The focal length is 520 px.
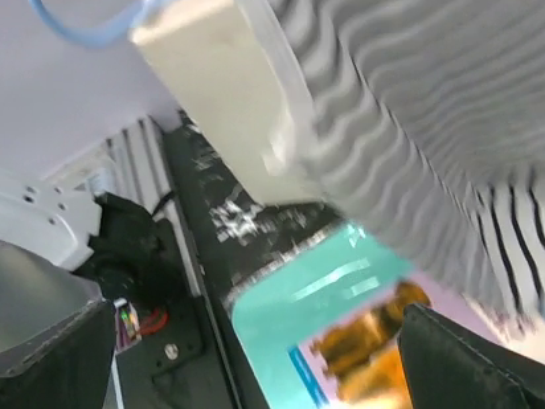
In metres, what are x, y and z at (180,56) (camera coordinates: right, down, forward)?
(-0.076, -0.122, 0.436)

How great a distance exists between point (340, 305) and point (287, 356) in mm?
73

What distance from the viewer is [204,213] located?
2.146ft

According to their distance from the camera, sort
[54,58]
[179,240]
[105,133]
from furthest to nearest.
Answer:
[105,133] → [54,58] → [179,240]

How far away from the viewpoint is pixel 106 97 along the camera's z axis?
0.762 m

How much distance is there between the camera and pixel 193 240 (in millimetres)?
639

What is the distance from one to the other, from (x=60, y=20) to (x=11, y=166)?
0.827 ft

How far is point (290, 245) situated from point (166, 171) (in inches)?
9.42

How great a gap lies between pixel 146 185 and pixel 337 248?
0.307 metres

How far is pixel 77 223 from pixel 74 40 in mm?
327

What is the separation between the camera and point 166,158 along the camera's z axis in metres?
0.743

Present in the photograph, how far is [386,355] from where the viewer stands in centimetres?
46.4

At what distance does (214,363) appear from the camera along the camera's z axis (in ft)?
1.736

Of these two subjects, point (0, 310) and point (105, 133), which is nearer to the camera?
point (0, 310)

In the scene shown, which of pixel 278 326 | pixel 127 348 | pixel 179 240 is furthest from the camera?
pixel 179 240

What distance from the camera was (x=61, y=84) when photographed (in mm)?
723

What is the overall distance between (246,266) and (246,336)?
0.085 m

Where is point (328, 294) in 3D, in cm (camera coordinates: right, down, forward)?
(5.7, 9.1, 52.1)

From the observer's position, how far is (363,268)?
52.3 cm

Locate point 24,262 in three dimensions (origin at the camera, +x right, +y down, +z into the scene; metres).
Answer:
(-0.362, 0.085, 0.738)

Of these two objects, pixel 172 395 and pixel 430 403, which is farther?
pixel 172 395

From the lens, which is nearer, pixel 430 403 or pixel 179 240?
pixel 430 403

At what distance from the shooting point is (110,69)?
0.731 m
